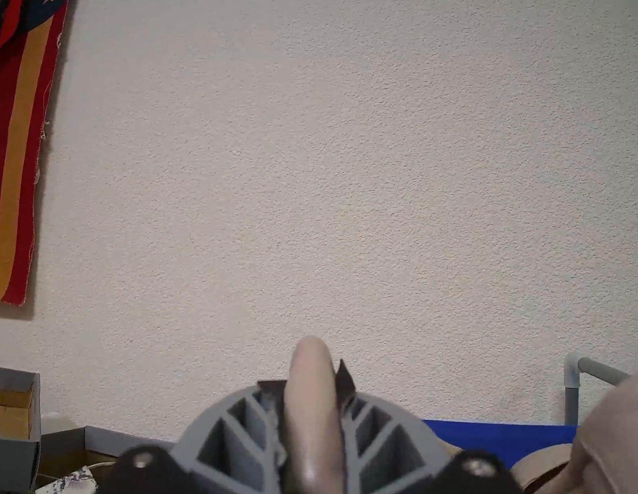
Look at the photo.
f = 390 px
Looking at this photo, what's the depth of the spot at column 428, row 245 (millimetres)? Just the number. 435
Does the spot at column 251, row 18 or the spot at column 460, row 278 sit farther from the camera? spot at column 251, row 18
Any idea how far the spot at column 135, row 289 is from the spot at column 405, row 313 (millimetres)? Just the number. 344
camera to the spot at column 279, row 68 distance pls
[millimetres] Just the number. 494
What distance is the spot at column 405, row 313 from the camera at (millimetres)? Just the number. 430
Report the depth value at the spot at column 335, row 150. [millimetres] Just the number. 467
If I'm looking through this camera, how far away is the spot at column 135, row 289 (millimetres)? Just the number. 492
